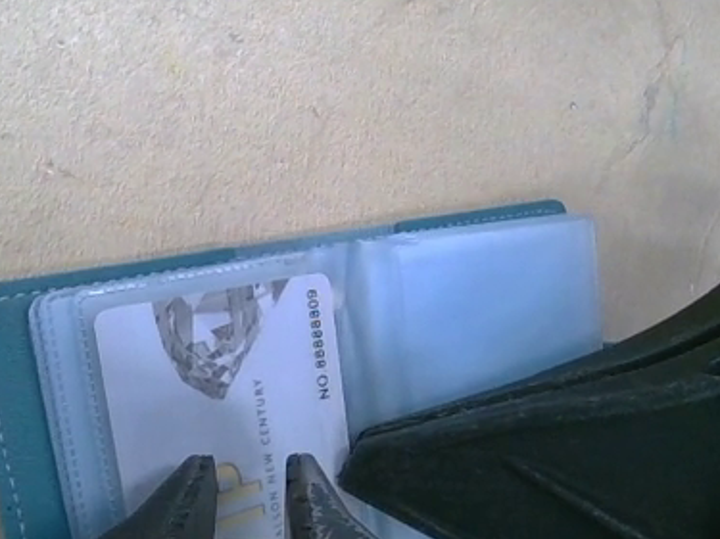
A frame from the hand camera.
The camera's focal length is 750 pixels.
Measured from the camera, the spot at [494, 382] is 19.5 centimeters away.
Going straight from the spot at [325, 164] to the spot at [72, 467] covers 8.9 centimeters.
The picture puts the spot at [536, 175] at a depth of 22.1 centimeters.
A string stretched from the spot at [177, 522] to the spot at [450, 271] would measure 10.6 centimeters.
